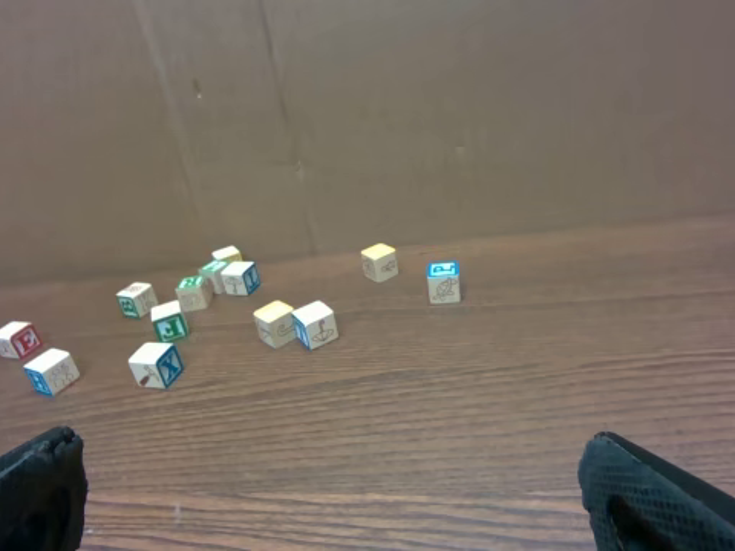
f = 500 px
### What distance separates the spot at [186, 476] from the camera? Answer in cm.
About 33.9cm.

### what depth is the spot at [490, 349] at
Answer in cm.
About 41.5cm.

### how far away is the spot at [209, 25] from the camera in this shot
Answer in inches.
About 21.4in.

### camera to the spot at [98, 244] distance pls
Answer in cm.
About 70.3cm.

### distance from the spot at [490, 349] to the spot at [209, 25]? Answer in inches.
About 18.0in.

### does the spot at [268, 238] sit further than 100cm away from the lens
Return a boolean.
False

